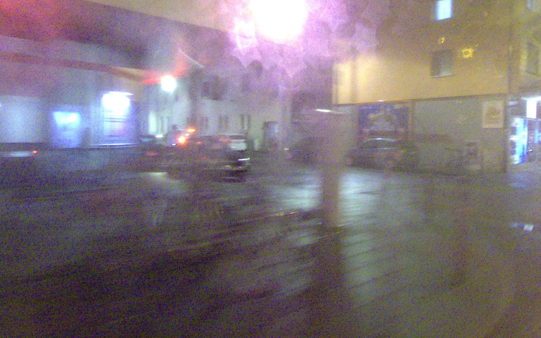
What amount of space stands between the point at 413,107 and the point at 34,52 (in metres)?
18.4

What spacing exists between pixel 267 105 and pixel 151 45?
79.0 feet

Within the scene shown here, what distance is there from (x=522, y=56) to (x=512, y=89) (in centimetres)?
144

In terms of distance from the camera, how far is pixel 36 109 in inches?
284

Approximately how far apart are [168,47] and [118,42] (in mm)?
1383

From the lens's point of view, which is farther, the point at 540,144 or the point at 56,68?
the point at 540,144

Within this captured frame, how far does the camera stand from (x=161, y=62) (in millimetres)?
11277

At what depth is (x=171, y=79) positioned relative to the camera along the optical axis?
162 ft

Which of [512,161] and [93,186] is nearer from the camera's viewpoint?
[93,186]

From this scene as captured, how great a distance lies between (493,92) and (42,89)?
59.3 feet

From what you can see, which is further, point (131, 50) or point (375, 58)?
point (375, 58)

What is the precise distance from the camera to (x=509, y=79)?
1699 centimetres

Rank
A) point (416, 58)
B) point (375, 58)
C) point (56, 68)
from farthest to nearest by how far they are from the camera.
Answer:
point (375, 58), point (416, 58), point (56, 68)

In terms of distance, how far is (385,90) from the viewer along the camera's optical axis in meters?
22.1

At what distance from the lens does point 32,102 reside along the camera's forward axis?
283 inches

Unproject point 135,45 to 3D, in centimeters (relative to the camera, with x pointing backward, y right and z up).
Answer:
(-890, -313, 277)

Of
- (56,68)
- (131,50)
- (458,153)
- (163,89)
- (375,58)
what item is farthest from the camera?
(163,89)

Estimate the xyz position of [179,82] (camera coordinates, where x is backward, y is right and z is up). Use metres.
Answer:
(-47.32, -11.17, 10.20)

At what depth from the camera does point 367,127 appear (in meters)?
23.3

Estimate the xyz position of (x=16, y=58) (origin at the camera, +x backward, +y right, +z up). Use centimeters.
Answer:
(-693, -455, 191)

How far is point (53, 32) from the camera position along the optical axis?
718cm

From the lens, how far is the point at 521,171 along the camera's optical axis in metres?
17.1

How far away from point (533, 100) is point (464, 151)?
171 inches
